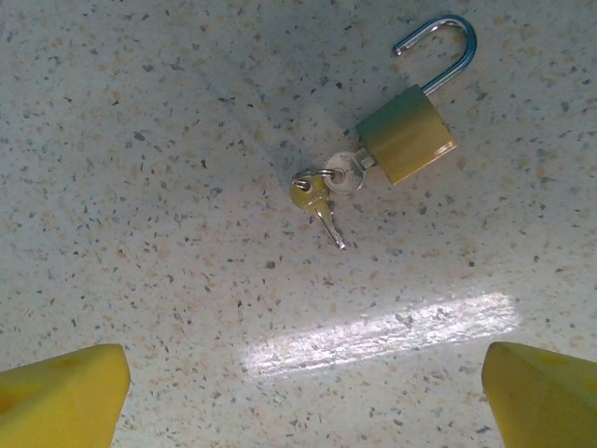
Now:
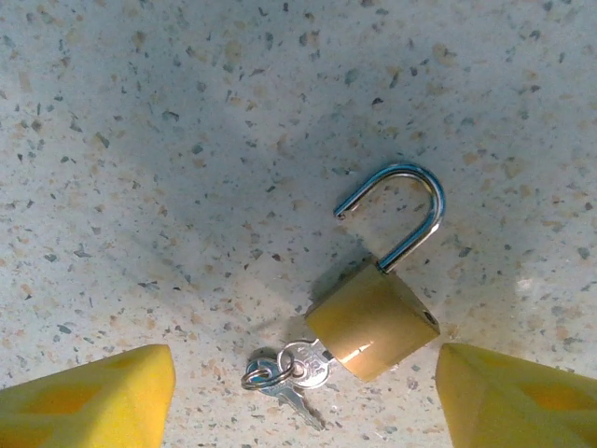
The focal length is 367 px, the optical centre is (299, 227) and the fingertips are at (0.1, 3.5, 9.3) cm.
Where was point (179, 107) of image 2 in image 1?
out of view
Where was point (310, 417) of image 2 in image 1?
[334, 234]
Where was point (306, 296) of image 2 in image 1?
[355, 122]
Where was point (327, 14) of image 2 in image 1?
out of view
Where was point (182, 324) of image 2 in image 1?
[245, 139]
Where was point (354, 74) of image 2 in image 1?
out of view
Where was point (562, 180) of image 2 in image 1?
[559, 47]
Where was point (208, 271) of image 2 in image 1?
[281, 92]
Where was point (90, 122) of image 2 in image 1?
out of view
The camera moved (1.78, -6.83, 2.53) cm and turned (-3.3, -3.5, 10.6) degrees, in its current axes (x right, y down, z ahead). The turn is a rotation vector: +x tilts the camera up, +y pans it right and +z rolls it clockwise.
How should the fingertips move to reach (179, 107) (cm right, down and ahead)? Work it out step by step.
Match in image 1: out of view, so can't triangulate
Depth ~ 9.2 cm
Right of the camera = (x - centre x) * depth / focal length = (179 - 299) * 9.2 / 367 = -3.0 cm
Down from the camera = (y - centre y) * depth / focal length = (107 - 227) * 9.2 / 367 = -3.0 cm
Offset = (right, down, depth) - fingertips = (-3.0, -3.0, 9.2) - (0.1, 3.5, 9.3) = (-3.1, -6.5, -0.1) cm
If I closed now, would that point be between the fingertips? no
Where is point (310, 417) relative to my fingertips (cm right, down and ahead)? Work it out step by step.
Match in image 1: (334, 234)
Lens distortion: small
Corrected for the turn = (334, 234) rotated by (3.3, 3.5, -10.6) degrees = (355, 204)
Disparity in y = 204 - 417 = -213 px
Pixels from centre = 204 - 227 = -23 px
Depth = (focal length * move down - pixels from centre * move ahead) / disparity = (367 * (-6.83) - (-23) * 2.53) / (-213) = (-2506.61 - (-58.19)) / (-213) = -2448.42 / (-213) = 11.5 cm
Right of the camera = (x - centre x) * depth / focal length = (310 - 299) * 11.5 / 367 = 0.3 cm
Down from the camera = (y - centre y) * depth / focal length = (417 - 227) * 11.5 / 367 = 6.0 cm
Offset = (right, down, depth) - fingertips = (0.3, 6.0, 11.5) - (0.1, 3.5, 9.3) = (0.2, 2.5, 2.2) cm
If I closed now, would that point be between the fingertips? no
